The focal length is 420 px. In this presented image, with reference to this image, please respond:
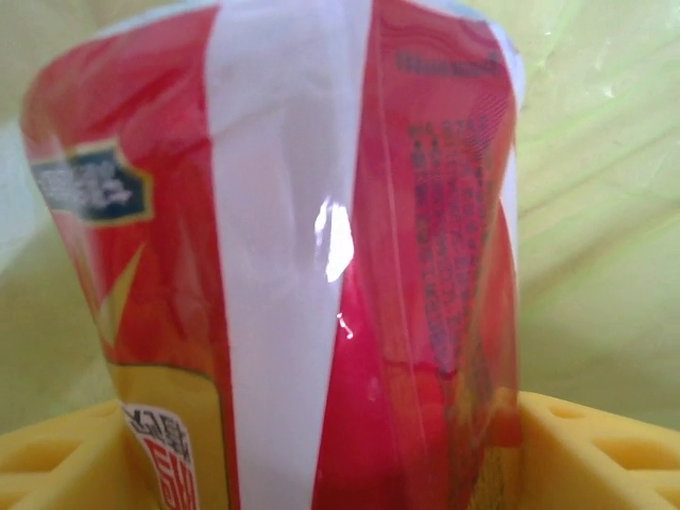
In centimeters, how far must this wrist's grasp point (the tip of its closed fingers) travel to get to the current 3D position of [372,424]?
3.7

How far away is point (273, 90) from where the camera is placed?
0.06 m

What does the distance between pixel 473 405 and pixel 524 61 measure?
0.11m

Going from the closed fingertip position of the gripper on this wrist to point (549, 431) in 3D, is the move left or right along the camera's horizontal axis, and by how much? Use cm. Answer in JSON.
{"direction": "right", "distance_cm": 3.7}

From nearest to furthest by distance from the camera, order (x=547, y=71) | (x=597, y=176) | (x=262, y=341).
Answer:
1. (x=262, y=341)
2. (x=547, y=71)
3. (x=597, y=176)

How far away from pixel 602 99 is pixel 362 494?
5.50 inches

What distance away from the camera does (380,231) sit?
5.8 cm

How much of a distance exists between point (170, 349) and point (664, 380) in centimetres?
19.7

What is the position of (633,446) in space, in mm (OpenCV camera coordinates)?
(51, 32, 70)

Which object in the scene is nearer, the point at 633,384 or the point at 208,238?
the point at 208,238

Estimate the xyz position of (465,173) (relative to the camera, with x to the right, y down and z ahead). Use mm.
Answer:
(21, -13, 65)

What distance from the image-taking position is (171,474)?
0.07 meters

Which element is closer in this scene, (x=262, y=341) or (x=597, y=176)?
(x=262, y=341)

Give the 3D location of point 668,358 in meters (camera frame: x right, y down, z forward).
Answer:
(0.135, 0.041, 0.166)

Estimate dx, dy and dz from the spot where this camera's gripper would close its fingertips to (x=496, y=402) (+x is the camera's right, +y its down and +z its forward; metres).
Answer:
(0.029, -0.009, -0.018)

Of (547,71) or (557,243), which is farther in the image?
(557,243)

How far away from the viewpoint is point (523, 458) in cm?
8.3

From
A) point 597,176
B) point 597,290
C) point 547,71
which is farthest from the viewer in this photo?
point 597,290

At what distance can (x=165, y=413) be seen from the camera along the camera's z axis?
0.207 feet

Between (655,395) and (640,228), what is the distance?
2.91 inches

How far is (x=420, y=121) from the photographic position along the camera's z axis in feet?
0.20

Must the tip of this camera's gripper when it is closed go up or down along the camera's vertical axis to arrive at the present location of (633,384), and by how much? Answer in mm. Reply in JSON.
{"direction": "down", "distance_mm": 21}

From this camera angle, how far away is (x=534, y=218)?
0.18 meters

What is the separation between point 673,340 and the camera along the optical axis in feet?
0.53

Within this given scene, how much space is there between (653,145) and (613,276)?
0.06 meters

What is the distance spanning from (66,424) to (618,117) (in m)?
0.17

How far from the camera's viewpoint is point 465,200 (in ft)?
0.21
